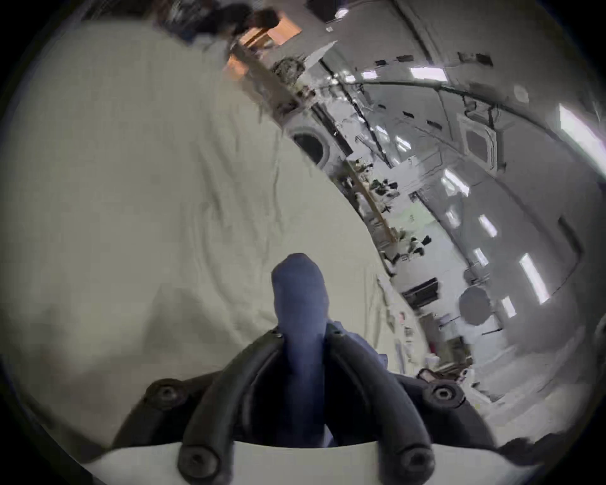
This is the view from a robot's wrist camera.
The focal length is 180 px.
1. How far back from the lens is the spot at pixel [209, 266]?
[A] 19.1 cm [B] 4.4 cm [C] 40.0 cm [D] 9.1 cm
[A] 19.1 cm
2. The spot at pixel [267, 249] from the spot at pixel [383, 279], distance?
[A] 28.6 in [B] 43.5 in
[A] 28.6 in
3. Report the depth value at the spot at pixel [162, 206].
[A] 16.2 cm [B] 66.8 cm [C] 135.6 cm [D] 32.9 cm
[A] 16.2 cm
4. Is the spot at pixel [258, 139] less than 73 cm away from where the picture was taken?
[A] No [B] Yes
[B] Yes
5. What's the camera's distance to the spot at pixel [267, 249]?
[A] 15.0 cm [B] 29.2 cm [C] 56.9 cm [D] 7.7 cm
[B] 29.2 cm
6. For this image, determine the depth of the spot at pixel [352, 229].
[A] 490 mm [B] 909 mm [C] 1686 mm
[B] 909 mm
